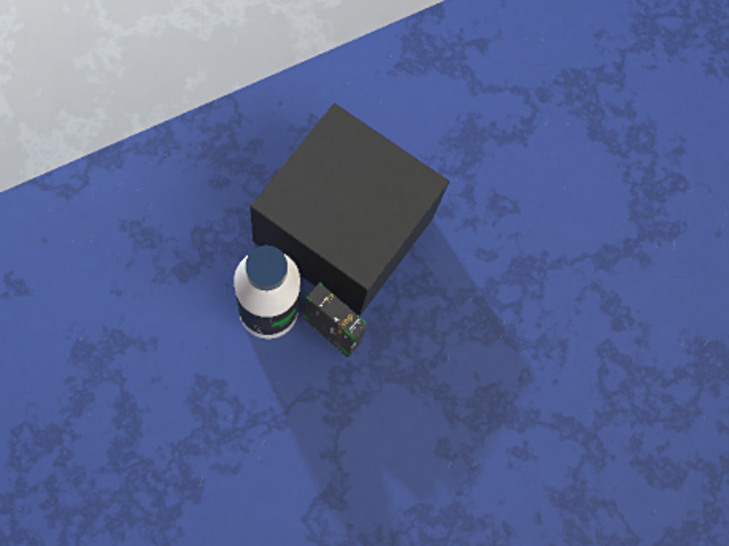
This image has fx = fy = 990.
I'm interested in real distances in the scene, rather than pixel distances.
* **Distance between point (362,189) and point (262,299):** 12 centimeters
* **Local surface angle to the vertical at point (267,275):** 89°
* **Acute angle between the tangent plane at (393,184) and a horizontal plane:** 0°
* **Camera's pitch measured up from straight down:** 17°
